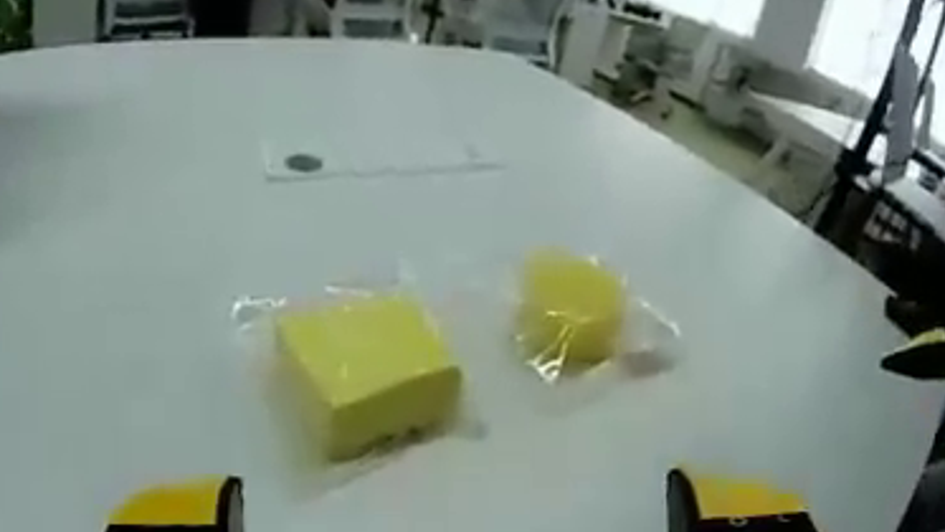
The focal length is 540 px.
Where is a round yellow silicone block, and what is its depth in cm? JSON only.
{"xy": [573, 307], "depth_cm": 36.7}
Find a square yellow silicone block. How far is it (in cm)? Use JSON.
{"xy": [366, 371], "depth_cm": 27.1}
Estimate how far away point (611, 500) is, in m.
0.27
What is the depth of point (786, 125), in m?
1.94
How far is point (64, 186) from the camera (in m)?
0.41
